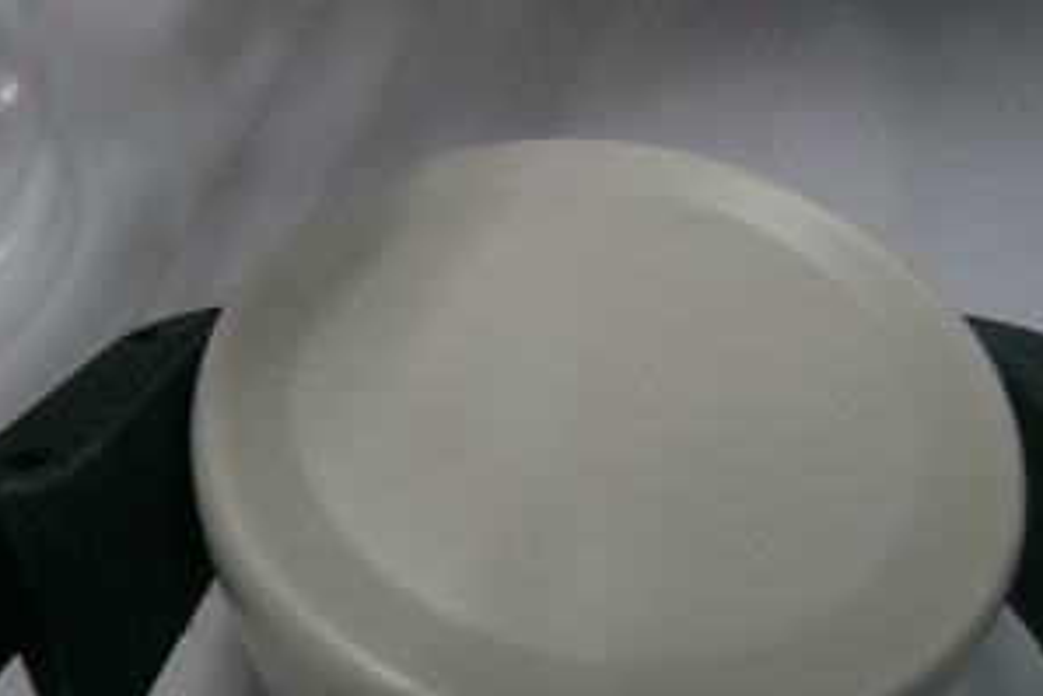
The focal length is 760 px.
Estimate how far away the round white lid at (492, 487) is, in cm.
7.2
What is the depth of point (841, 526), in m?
0.071
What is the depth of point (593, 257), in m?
0.089
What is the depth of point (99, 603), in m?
0.071
